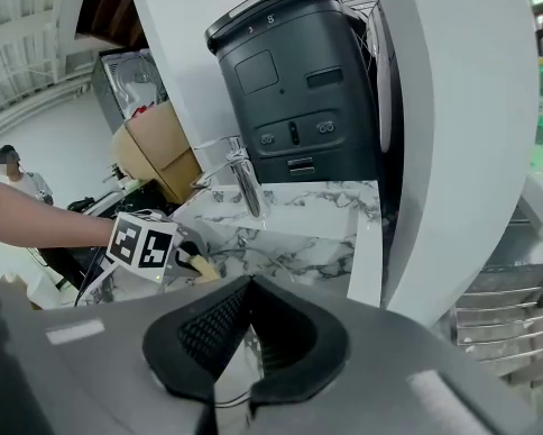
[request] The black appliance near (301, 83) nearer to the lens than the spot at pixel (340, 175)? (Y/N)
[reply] Y.
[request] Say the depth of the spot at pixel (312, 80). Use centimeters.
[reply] 42.7
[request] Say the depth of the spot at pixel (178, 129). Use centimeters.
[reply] 67.3
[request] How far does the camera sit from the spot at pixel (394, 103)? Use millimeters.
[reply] 613
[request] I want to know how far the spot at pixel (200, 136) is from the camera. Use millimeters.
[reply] 682
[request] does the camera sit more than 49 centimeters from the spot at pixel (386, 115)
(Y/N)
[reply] Y.
